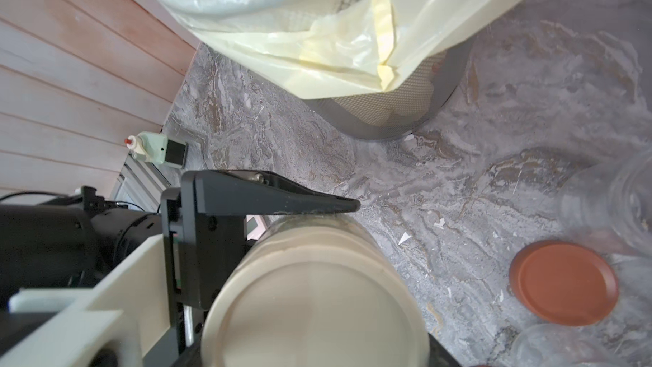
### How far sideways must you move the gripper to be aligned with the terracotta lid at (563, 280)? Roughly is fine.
right: 26cm

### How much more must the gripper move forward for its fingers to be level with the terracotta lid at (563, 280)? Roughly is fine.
14cm

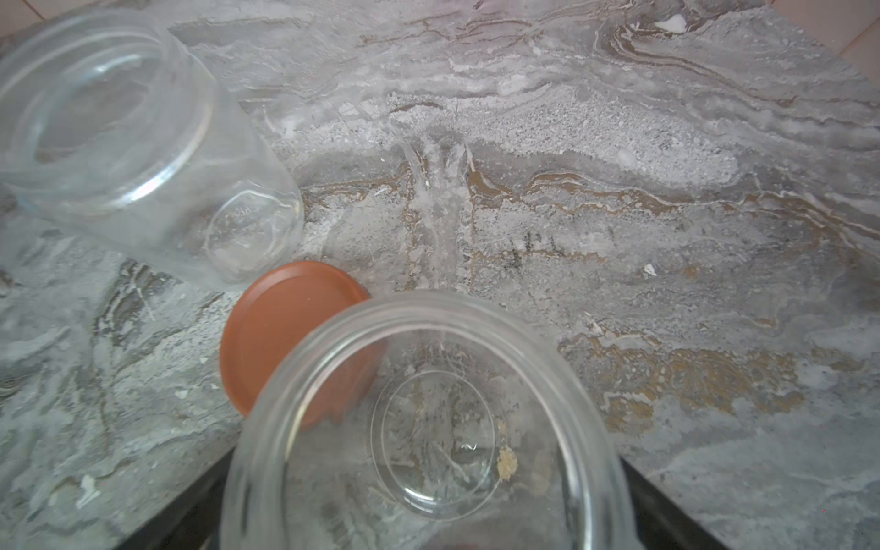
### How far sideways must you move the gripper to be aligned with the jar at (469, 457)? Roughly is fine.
right: 2cm

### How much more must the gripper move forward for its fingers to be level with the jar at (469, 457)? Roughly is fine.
3cm

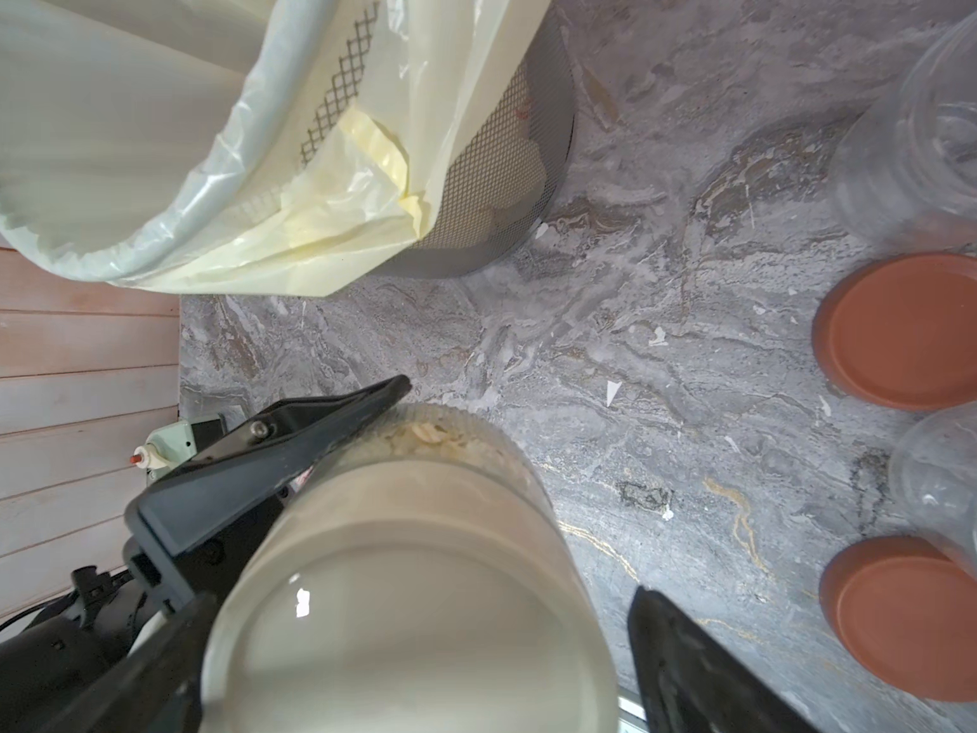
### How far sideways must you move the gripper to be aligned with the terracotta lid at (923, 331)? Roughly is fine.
right: 27cm

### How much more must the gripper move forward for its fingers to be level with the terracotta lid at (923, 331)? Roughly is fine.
16cm

